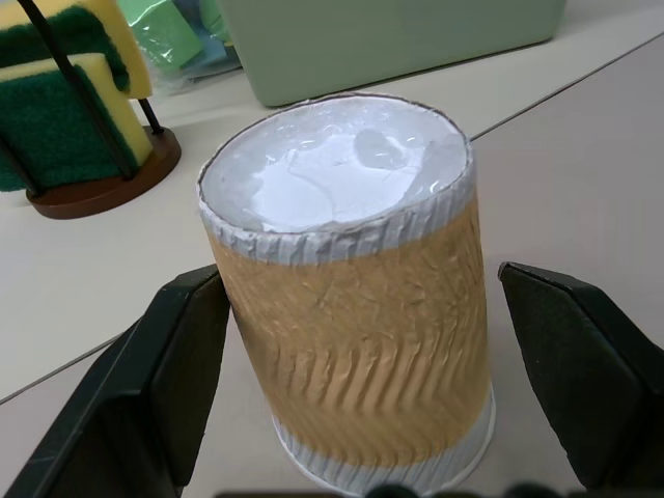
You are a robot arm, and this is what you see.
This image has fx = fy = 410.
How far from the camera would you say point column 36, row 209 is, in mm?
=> 266 mm
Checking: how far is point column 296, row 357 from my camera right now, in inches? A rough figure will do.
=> 3 in
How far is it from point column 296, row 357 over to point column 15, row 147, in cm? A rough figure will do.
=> 26 cm
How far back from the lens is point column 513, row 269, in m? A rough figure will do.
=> 0.09 m
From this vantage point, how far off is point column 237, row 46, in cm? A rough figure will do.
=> 29 cm
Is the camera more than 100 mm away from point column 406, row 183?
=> no
